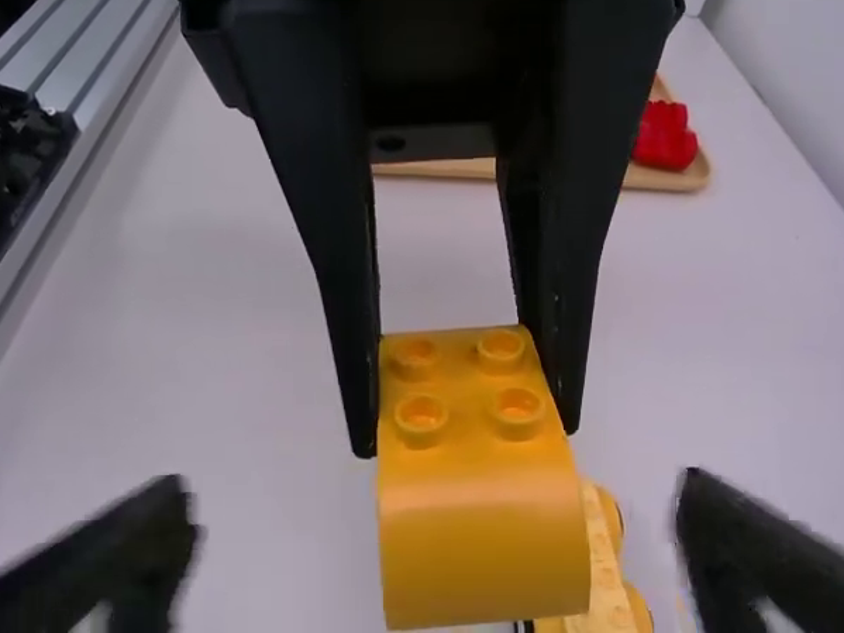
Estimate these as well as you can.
Q: For the block, what's the left/right correction for the gripper in cm?
A: Right by 0.7 cm.
Q: Range to the block in cm?
A: 8.3 cm.
